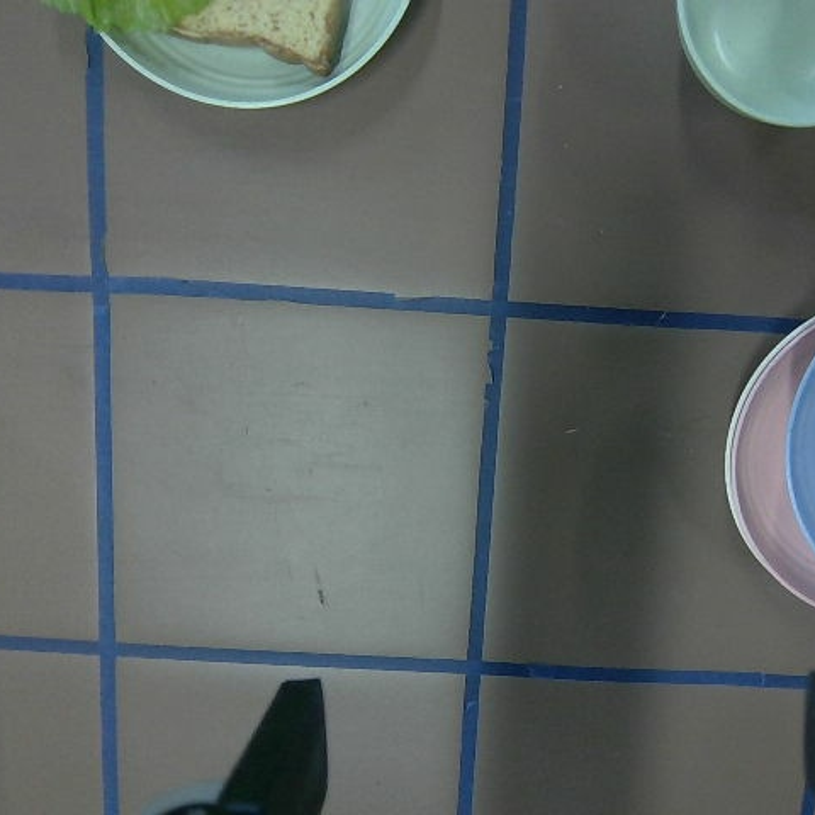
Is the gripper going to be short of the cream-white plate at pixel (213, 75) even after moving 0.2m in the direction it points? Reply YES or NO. YES
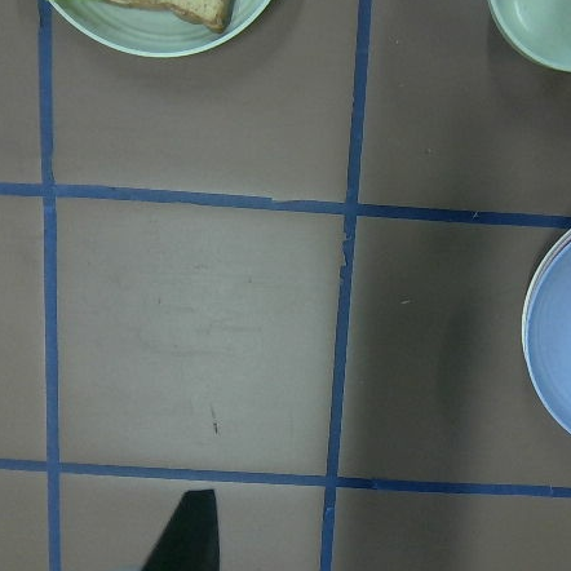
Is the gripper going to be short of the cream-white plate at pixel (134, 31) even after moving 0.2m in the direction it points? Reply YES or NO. YES
